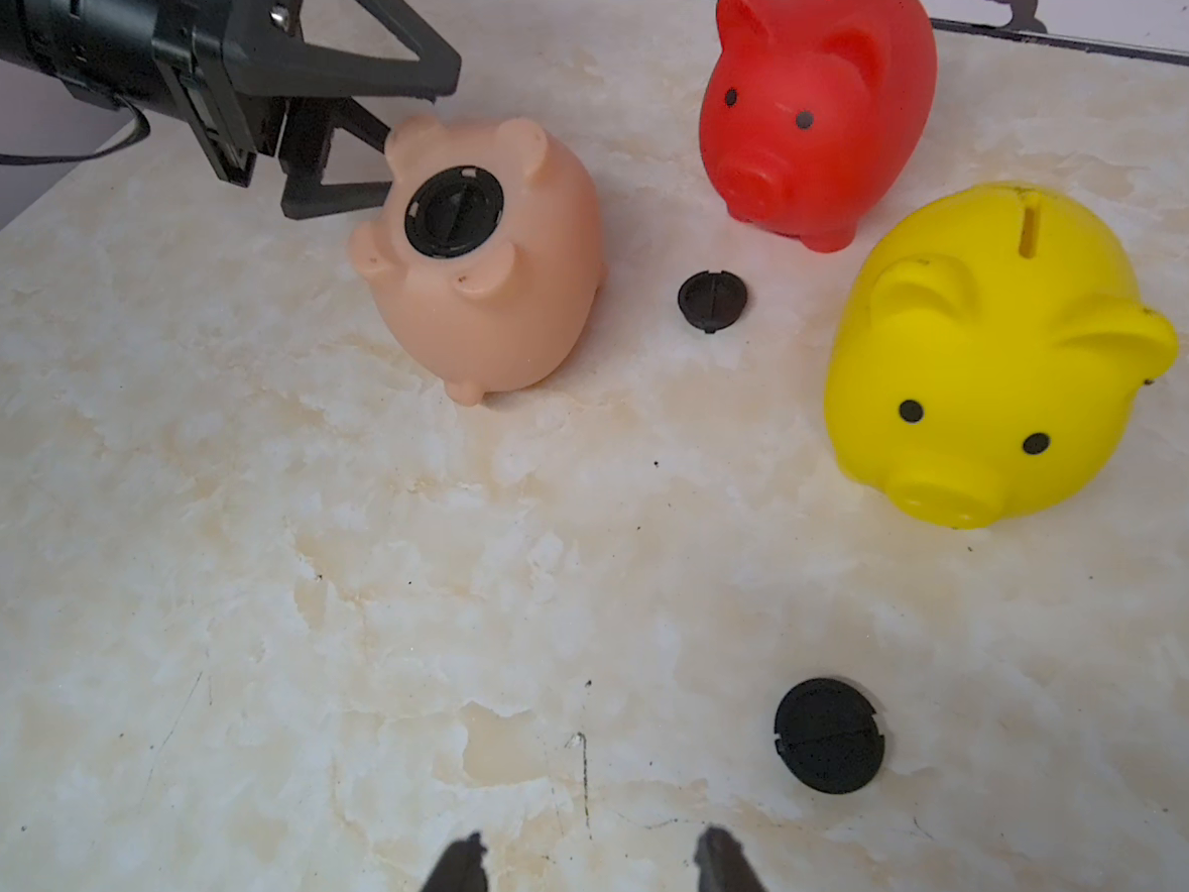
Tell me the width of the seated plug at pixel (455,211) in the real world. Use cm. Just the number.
4.4
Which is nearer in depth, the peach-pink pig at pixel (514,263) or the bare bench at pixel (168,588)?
peach-pink pig
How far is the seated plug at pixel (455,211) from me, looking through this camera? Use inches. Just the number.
11.3
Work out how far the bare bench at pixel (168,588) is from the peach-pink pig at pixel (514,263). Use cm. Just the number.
22.8
